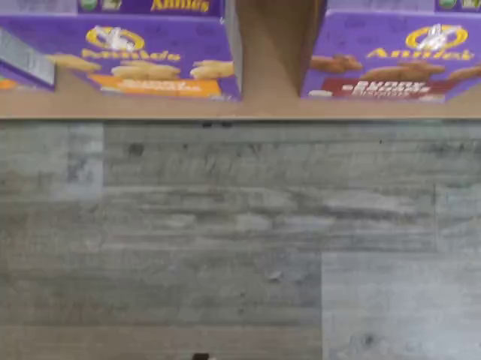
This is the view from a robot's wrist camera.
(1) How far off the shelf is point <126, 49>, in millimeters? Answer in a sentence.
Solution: It's 152mm up.
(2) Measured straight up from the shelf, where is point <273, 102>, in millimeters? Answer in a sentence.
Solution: It's 0mm up.
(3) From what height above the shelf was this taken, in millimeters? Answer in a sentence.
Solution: It's 448mm up.
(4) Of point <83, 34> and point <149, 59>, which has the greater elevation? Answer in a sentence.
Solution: Point <83, 34> is higher.
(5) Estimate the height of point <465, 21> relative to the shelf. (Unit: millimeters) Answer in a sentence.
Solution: Its height is 194mm.
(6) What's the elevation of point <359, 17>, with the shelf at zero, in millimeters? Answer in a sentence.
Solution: Its height is 193mm.
